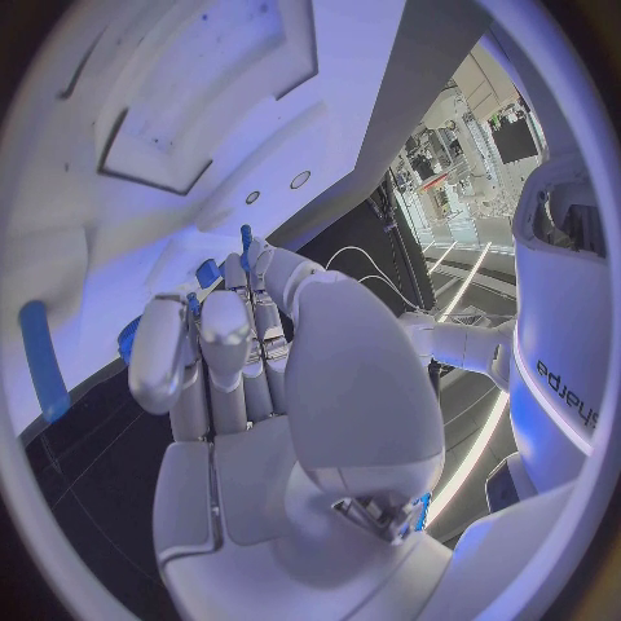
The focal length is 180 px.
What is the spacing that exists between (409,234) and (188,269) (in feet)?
5.105

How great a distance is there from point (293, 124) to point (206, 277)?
138mm

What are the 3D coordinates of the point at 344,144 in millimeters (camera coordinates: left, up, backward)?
(-40, 133, -141)

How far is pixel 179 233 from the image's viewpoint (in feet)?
0.328

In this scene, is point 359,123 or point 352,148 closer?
point 359,123

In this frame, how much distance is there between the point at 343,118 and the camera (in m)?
0.101

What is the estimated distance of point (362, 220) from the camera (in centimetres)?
63.1

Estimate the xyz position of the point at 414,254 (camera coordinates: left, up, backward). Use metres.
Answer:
(-0.925, 0.377, -1.258)

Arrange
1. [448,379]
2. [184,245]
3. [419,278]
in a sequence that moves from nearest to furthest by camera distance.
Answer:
[184,245] < [419,278] < [448,379]

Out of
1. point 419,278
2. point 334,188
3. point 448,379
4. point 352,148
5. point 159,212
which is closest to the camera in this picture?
point 159,212

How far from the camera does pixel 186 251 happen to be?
12.5 centimetres

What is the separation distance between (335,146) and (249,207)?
0.309 ft

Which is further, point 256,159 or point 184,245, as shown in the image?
point 184,245

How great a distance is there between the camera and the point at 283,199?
0.566 ft

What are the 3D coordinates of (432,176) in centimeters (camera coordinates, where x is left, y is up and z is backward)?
(-206.4, 172.2, -202.3)

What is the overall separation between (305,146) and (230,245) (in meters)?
0.116

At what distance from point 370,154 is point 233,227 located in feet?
0.689

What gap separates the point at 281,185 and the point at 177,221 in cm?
9.0

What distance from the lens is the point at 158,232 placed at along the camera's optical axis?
0.269 feet

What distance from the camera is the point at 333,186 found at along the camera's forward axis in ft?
0.812

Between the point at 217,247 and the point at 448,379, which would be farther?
the point at 448,379

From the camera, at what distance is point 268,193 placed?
0.137m

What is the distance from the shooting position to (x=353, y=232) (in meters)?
0.632
